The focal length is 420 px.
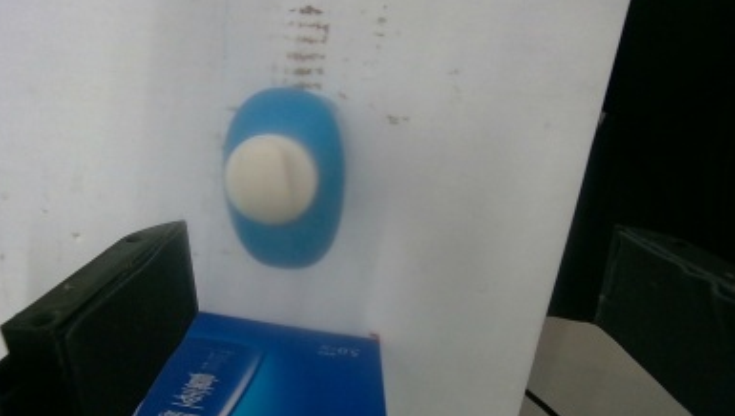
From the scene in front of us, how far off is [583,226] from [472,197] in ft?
0.786

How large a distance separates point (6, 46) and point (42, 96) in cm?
4.3

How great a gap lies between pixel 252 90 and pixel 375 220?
143 mm

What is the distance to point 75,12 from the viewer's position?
30.6 centimetres

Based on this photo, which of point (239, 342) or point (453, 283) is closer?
point (239, 342)

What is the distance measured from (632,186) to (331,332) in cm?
38.6

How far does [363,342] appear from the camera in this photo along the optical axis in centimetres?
35.9

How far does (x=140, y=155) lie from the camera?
0.329 metres

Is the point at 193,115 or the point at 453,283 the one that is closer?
the point at 193,115

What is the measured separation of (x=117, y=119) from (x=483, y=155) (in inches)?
11.64

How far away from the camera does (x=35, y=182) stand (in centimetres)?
33.1

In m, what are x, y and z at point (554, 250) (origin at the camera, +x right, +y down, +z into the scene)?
(0.159, 0.037, 0.357)

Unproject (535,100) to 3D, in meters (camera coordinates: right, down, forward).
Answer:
(0.133, -0.085, 0.331)

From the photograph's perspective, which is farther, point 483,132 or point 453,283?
point 453,283

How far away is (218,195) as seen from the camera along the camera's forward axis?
33.8 cm

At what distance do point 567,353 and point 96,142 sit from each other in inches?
45.32

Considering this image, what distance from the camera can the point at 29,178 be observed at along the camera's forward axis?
1.082 ft

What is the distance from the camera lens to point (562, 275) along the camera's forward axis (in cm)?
52.6

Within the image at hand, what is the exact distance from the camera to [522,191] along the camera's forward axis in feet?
1.134

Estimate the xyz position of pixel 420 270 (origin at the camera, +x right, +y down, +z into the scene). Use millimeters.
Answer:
(45, 53, 356)

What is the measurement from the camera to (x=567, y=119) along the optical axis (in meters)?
0.335
